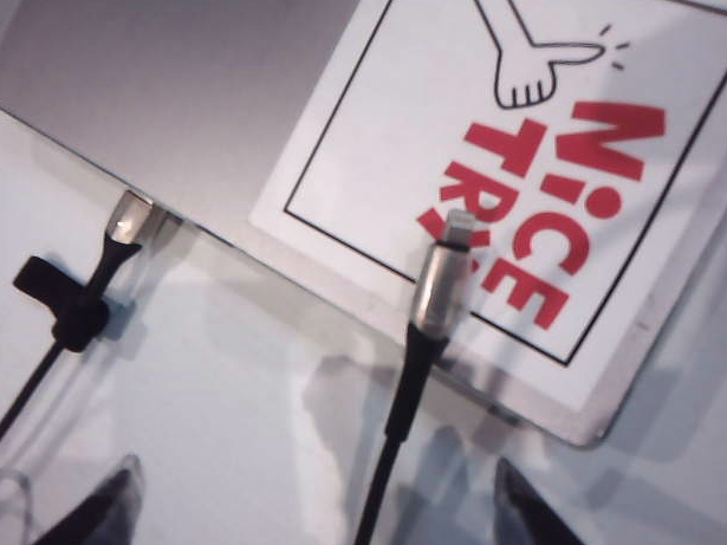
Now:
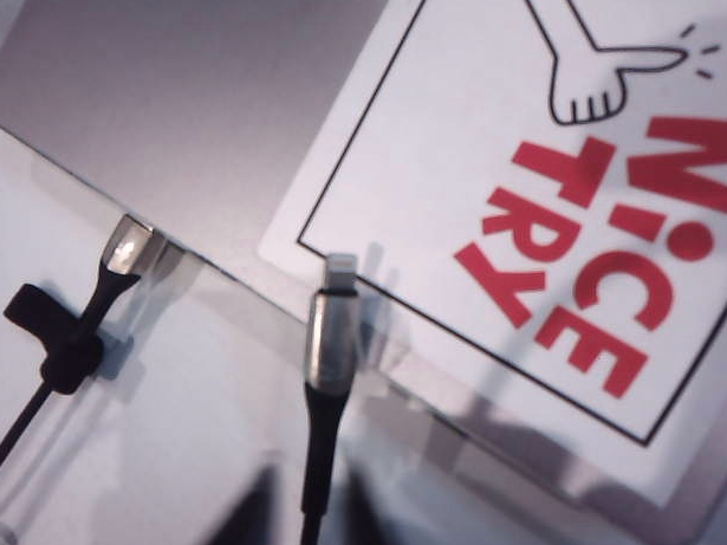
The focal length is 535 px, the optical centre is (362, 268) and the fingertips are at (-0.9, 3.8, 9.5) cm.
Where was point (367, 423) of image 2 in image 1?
[344, 364]
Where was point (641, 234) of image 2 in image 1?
[565, 198]
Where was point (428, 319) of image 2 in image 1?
[397, 273]
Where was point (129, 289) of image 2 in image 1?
[131, 257]
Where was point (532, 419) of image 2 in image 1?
[479, 349]
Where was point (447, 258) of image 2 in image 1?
[411, 221]
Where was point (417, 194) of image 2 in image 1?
[386, 168]
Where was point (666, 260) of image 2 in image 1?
[584, 218]
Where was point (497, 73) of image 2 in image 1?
[451, 65]
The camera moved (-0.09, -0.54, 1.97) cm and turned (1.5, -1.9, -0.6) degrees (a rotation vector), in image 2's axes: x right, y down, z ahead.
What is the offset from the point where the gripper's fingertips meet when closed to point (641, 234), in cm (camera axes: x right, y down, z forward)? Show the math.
Match in image 1: (565, 198)
Lens distortion: small
With the camera's turn undone = (565, 198) rotated by (-1.5, 1.9, 0.6) degrees = (586, 214)
Parallax in x = 586 − 641 = -55 px
Pixels from centre = 586 − 362 = 224 px
Depth = (focal length × move right − pixels from centre × move ahead) ÷ parallax = (535 × (-0.09) − 224 × 1.97) ÷ (-55) = (-48.15 − 441.28) ÷ (-55) = -489.43 ÷ (-55) = 8.9 cm
Right of the camera = (x − centre x) × depth ÷ focal length = (641 − 362) × 8.9 ÷ 535 = 4.6 cm
Down from the camera = (y − centre y) × depth ÷ focal length = (234 − 268) × 8.9 ÷ 535 = -0.6 cm
From the fingertips = (right, down, depth) − fingertips = (4.6, -0.6, 8.9) − (-0.9, 3.8, 9.5) = (5.5, -4.4, -0.6) cm
Between the fingers? no
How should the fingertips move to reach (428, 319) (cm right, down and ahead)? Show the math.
Match in image 1: (397, 273)
Lens distortion: small
With the camera's turn undone = (397, 273) rotated by (-1.5, 1.9, 0.6) degrees = (415, 288)
Parallax in y = 288 − 319 = -31 px
Pixels from centre = 288 − 268 = 20 px
Depth = (focal length × move down − pixels from centre × move ahead) ÷ parallax = (535 × (-0.54) − 20 × 1.97) ÷ (-31) = (-288.9 − 39.4) ÷ (-31) = -328.3 ÷ (-31) = 10.6 cm
Right of the camera = (x − centre x) × depth ÷ focal length = (428 − 362) × 10.6 ÷ 535 = 1.3 cm
Down from the camera = (y − centre y) × depth ÷ focal length = (319 − 268) × 10.6 ÷ 535 = 1.0 cm
From the fingertips = (right, down, depth) − fingertips = (1.3, 1.0, 10.6) − (-0.9, 3.8, 9.5) = (2.2, -2.8, 1.1) cm
Between the fingers? no
